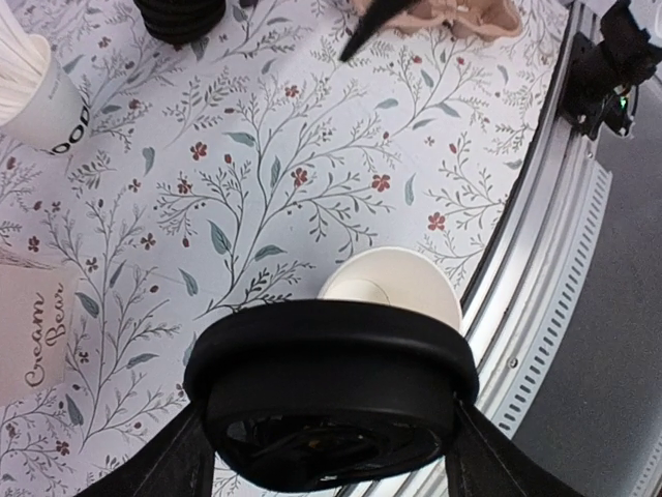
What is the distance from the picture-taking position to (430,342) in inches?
2.97

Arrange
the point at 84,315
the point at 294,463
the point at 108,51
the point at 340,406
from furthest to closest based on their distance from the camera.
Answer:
the point at 108,51 → the point at 84,315 → the point at 294,463 → the point at 340,406

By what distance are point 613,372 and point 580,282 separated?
138mm

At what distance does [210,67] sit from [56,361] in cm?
31.8

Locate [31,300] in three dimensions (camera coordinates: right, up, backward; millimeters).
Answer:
(-226, -44, -201)

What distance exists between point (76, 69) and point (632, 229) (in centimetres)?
71.5

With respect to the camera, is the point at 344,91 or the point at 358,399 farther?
the point at 344,91

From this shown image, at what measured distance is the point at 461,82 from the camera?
0.34 m

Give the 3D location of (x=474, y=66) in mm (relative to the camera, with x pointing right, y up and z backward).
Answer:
(168, 203, -348)

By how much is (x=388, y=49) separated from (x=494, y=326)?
306mm

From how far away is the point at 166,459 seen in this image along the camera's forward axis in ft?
0.20

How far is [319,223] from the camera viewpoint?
0.30 meters

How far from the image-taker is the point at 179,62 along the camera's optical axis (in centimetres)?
30.8

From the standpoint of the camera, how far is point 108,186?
0.932 feet

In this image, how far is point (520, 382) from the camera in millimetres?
305

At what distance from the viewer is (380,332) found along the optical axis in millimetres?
72

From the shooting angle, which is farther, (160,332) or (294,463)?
(160,332)
